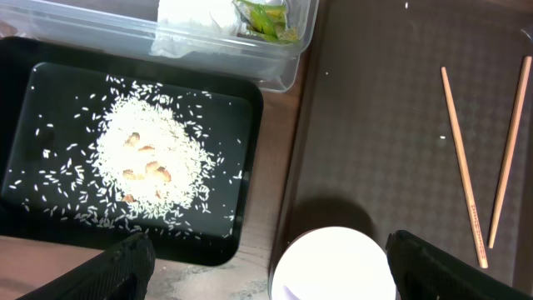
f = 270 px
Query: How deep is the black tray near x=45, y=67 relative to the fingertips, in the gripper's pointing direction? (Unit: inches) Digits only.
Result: 9.4
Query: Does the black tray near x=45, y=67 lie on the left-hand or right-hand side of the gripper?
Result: left
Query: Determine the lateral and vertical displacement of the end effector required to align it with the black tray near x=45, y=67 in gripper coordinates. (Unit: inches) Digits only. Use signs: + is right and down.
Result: (-9.9, -0.9)
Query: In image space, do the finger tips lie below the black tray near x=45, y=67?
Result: yes
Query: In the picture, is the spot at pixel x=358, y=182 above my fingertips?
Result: yes
